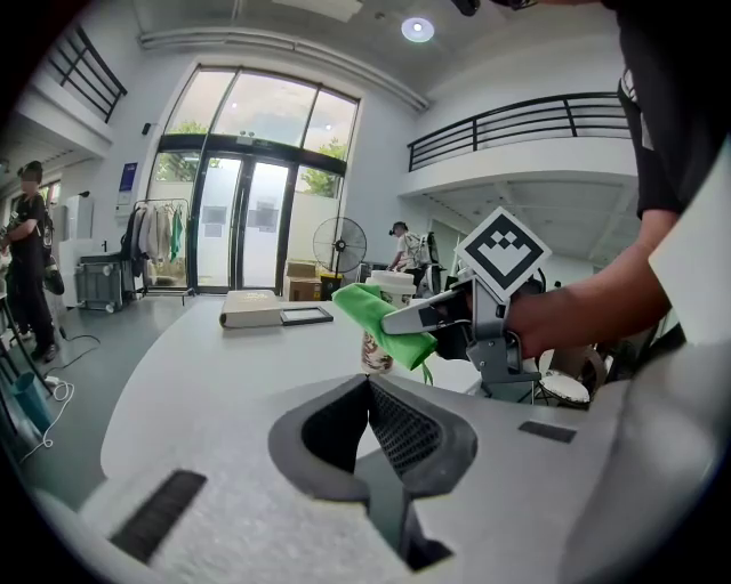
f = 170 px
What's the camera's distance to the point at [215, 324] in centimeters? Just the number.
36.1
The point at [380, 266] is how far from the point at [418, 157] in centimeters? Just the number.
269.9
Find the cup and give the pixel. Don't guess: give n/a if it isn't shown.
[375, 357]
